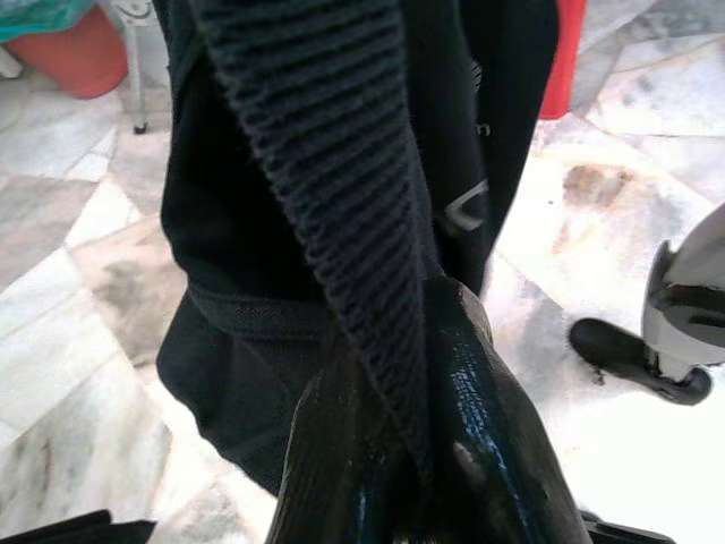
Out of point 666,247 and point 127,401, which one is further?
point 127,401

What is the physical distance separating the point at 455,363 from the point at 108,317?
35.64 inches

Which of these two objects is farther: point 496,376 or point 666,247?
point 666,247

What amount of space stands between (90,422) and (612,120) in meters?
1.052

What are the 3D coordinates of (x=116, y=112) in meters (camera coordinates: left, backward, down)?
(0.556, -1.015, -0.358)

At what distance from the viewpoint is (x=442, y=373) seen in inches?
2.41

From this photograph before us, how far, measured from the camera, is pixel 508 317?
2.313ft

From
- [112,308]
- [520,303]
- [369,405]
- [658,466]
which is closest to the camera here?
[369,405]

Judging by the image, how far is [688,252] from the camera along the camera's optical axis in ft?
1.134

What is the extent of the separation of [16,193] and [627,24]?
1308 mm

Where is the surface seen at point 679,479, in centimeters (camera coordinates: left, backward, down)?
(-39.9, -57.7, 26.3)

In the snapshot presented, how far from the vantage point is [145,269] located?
0.853 metres

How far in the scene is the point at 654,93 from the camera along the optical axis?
2.743 feet

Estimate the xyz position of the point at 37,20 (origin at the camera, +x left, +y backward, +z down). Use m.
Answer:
(0.604, -0.843, -0.466)

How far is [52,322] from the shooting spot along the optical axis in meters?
0.839

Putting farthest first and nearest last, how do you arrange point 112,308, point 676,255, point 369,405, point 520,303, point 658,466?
point 112,308 > point 520,303 > point 658,466 > point 676,255 > point 369,405

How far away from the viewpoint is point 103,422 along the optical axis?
29.67 inches

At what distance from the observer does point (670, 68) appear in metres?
0.851

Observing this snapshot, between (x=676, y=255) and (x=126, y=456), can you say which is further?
(x=126, y=456)

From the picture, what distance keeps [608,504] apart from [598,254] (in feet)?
1.185

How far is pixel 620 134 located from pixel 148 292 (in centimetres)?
89.9

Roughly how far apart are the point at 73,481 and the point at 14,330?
0.316 meters

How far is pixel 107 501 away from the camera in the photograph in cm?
70.3
